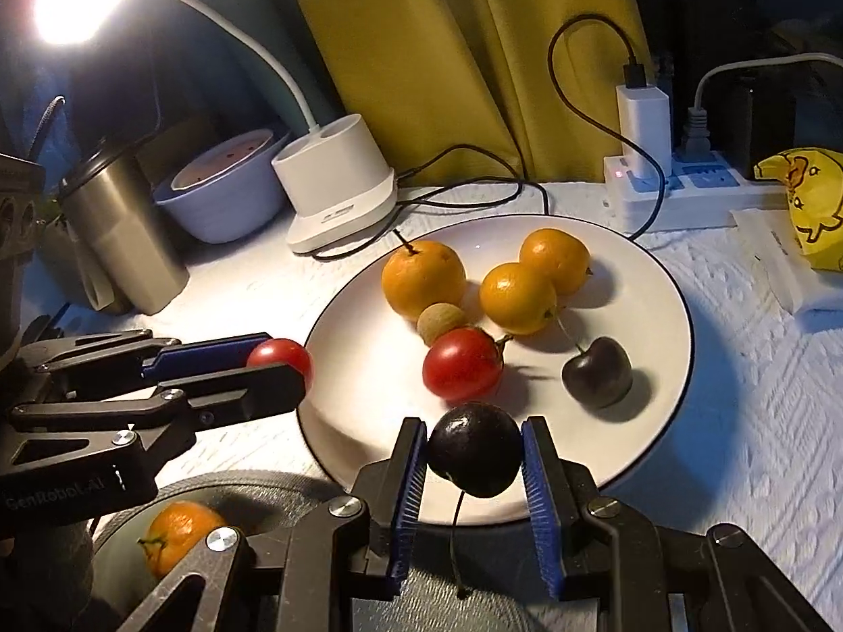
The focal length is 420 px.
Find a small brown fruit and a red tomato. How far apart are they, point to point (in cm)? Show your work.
Small brown fruit: at (440, 317), depth ≈ 19.0 cm
Red tomato: at (463, 363), depth ≈ 16.4 cm
Gap in the image plane ≈ 2.1 cm
Depth gap = 19.0 − 16.4 = 2.6 cm
Distance = √(gap in the image plane² + depth gap²) = √(2.1² + 2.6²) = 3.3 cm
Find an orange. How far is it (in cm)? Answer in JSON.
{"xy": [177, 534], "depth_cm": 11.6}
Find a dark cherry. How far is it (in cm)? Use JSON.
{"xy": [597, 380], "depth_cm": 15.1}
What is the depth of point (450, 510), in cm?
12.7
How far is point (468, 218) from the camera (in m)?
0.31
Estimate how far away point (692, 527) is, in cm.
12.1
